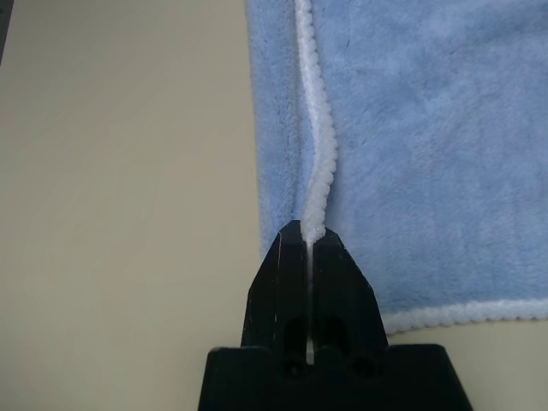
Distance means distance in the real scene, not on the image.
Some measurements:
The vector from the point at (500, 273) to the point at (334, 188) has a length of 7.6cm.
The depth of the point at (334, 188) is 14.4cm.
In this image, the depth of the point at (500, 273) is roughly 13.7cm.
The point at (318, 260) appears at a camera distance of 10.0cm.
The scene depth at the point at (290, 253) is 10.2cm.
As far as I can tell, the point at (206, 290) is 14.6cm from the camera.
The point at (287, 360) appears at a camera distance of 7.1cm.
